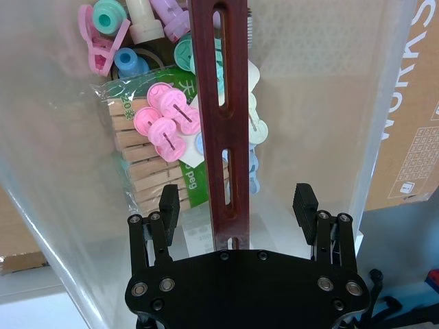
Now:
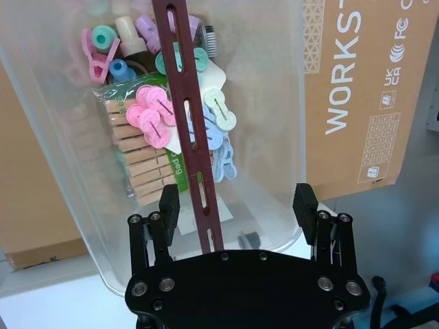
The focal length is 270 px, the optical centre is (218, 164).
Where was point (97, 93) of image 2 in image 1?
[98, 91]
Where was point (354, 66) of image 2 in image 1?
[413, 69]
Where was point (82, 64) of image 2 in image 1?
[80, 51]
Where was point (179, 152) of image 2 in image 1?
[195, 164]
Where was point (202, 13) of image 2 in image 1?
out of view
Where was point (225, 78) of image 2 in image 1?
[258, 77]
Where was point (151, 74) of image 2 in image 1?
[167, 68]
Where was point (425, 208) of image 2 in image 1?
[436, 207]
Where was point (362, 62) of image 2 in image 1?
[423, 64]
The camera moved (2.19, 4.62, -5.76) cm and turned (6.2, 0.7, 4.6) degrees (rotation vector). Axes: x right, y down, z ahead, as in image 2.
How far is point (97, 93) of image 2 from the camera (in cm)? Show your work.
In image 1: (98, 91)
Lens distortion: small
Without the rotation = (98, 91) rotated by (-6.2, -0.7, -4.6) degrees = (92, 131)
Disparity in y = 131 − 93 = 38 px
Pixels from centre = 131 − 164 = -33 px
Depth = (focal length × move down − pixels from centre × move ahead) / disparity = (270 × 4.62 − (-33) × (-5.76)) / 38 = (1247.4 − 190.08) / 38 = 1057.32 / 38 = 27.8 cm
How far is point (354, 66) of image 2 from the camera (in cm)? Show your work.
In image 1: (413, 69)
Lens distortion: small
Without the rotation = (413, 69) rotated by (-6.2, -0.7, -4.6) degrees = (395, 87)
Disparity in x = 395 − 354 = 41 px
Pixels from centre = 395 − 218 = 177 px
Depth = (focal length × move right − pixels from centre × move ahead) / disparity = (270 × 2.19 − 177 × (-5.76)) / 41 = (591.3 − (-1019.52)) / 41 = 1610.82 / 41 = 39.3 cm
